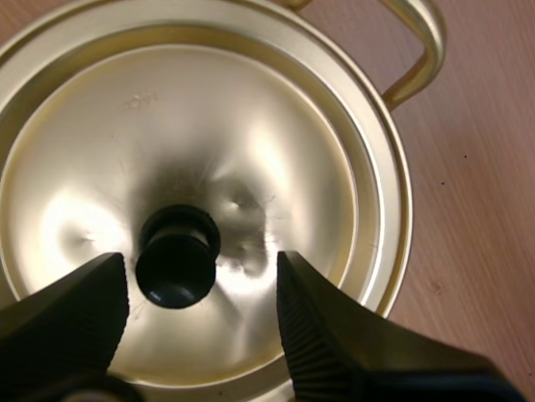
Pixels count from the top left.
The real width of the black knob seen at (178,258) is roughly 2 cm.
The distance between the camera and the lid seen at (216,123) comes out to 13 cm.
Measured from the camera, the black knob seen at (178,258) is 11 cm away.
